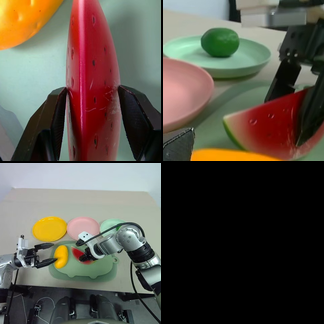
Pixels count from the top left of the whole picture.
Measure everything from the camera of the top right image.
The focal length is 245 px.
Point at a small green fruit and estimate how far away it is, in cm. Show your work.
Pixel: (220, 42)
Edge pixels: (200, 42), (239, 42)
Size in pixels = 239 - 200 = 39 px
Actual size: about 7.0 cm
Depth = focal length * actual size / size in pixels = 245 * 7.0 / 39 = 44.0 cm
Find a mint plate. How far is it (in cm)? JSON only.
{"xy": [217, 60], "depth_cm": 45.0}
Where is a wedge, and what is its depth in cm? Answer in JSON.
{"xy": [277, 127], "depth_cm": 20.6}
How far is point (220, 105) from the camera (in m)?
0.309
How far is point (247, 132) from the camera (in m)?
0.198
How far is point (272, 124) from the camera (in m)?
0.204
